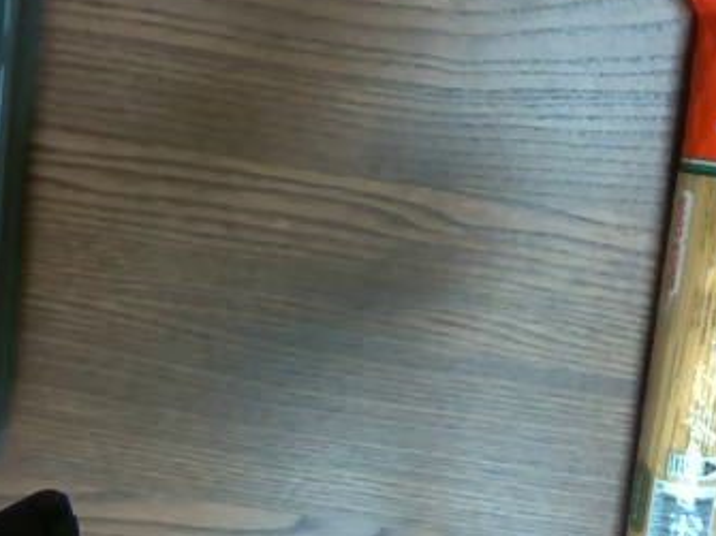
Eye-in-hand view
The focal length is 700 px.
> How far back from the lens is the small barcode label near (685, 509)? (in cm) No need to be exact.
28 centimetres
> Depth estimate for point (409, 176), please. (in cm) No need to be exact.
29 centimetres
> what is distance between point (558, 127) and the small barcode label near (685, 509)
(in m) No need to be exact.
0.17 metres
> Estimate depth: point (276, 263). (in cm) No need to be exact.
30 centimetres
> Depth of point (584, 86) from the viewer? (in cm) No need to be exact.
27 centimetres
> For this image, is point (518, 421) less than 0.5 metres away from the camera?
Yep
